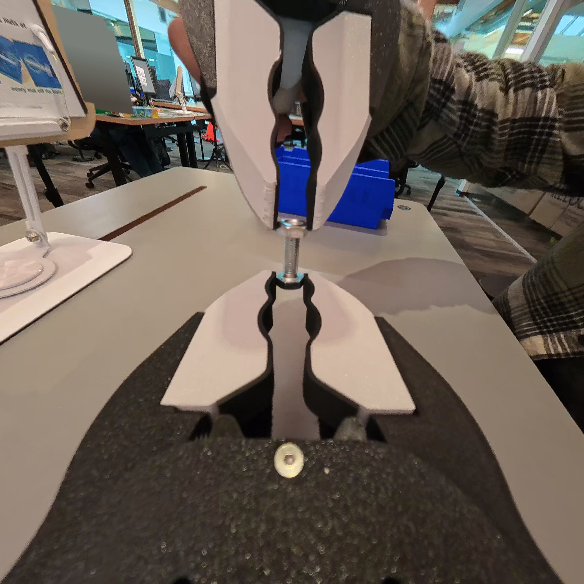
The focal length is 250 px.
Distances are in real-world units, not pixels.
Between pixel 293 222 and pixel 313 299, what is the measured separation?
1.51 inches

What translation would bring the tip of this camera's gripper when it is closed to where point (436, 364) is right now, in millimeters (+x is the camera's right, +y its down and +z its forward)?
(150, 84, 108)

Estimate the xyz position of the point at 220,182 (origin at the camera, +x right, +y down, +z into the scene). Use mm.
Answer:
(-201, -310, 691)

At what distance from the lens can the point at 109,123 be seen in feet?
6.510

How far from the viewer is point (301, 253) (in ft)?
1.351

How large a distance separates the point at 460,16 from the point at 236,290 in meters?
7.250

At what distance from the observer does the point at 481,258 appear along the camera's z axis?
212.6cm

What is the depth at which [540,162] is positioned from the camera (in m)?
0.252

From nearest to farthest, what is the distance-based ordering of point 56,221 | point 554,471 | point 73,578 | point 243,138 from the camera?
point 73,578
point 243,138
point 554,471
point 56,221

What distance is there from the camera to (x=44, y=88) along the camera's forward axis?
10.31 inches

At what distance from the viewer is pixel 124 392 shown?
65 millimetres

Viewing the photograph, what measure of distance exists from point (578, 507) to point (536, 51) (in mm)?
4613

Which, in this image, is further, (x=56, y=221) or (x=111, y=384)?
(x=56, y=221)

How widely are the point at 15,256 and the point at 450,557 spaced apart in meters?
0.488

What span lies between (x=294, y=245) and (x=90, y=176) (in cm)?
353.1

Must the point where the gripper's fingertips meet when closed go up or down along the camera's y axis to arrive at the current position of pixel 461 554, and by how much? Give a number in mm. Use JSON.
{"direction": "down", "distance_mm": 51}

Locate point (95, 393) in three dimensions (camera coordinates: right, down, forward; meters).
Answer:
(-0.159, 0.082, 0.199)

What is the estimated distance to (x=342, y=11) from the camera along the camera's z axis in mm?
105

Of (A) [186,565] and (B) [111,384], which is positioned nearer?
(A) [186,565]

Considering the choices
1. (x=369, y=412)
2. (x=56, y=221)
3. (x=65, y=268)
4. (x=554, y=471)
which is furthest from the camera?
(x=56, y=221)

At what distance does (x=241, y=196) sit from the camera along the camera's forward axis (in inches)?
24.00

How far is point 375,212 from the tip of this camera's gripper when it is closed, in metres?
0.414

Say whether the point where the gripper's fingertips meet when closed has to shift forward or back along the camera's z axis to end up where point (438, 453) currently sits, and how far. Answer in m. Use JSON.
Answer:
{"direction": "back", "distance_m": 0.089}

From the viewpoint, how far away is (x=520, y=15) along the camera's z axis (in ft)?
10.632

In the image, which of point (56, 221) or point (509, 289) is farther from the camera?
point (56, 221)

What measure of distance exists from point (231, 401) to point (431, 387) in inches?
2.17

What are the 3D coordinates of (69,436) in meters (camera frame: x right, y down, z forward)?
(-0.157, 0.102, 0.173)
